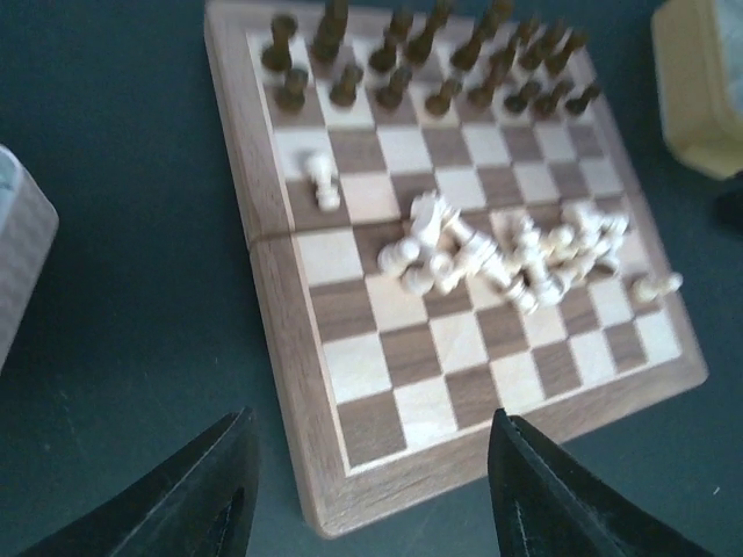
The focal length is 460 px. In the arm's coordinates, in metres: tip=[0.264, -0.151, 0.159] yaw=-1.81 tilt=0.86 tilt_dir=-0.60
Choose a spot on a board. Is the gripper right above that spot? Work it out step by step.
Board: pixel (392, 377)
Spot straight below the gripper: (267, 439)
Gap right in the image ≈ 0.056 m
Gap up in the image ≈ 0.030 m
Image right, in the arm's axes = (cos(yaw), sin(yaw)) = (cos(-1.81), sin(-1.81)) = (-0.237, -0.972)
Image up, in the arm's axes = (-sin(yaw), cos(yaw)) = (0.972, -0.237)
Move = gap right · image right + gap up · image up = 0.056 · (-0.237, -0.972) + 0.030 · (0.972, -0.237) = (0.016, -0.062) m
Goal = tip + move = (0.264, -0.151) + (0.016, -0.062) = (0.280, -0.213) m
Distance to move = √(0.016² + (-0.062)²) = 0.064 m
Lined up (within 0.02 m)? 0.064 ≥ 0.02, so no
